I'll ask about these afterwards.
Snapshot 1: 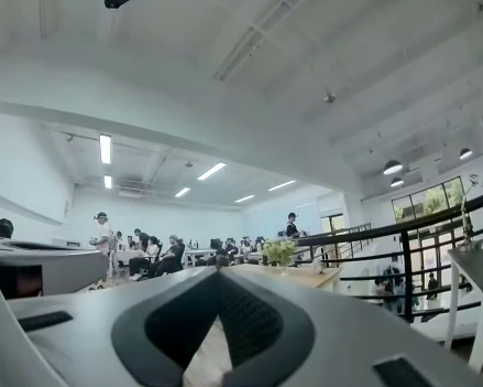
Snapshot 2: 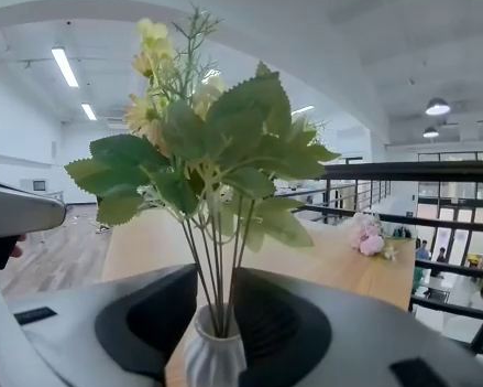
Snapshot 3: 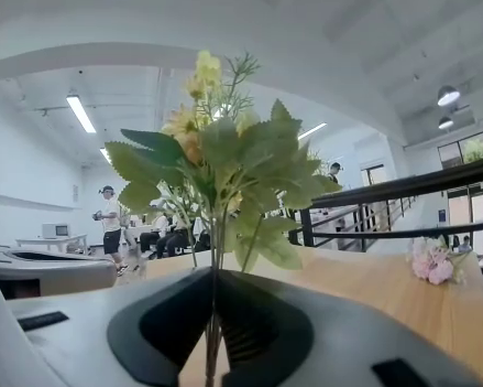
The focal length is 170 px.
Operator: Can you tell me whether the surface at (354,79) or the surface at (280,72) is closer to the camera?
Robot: the surface at (280,72)
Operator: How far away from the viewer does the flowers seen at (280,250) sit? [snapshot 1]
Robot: about 95 centimeters
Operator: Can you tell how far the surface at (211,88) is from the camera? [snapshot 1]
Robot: about 196 centimeters
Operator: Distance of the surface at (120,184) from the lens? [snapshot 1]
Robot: about 493 centimeters
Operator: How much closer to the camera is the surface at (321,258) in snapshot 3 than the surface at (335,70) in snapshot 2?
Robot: 121 centimeters
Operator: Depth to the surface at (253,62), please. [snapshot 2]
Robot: about 298 centimeters
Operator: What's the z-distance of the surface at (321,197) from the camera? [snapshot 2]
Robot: about 289 centimeters
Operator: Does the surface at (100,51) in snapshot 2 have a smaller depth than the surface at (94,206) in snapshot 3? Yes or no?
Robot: yes
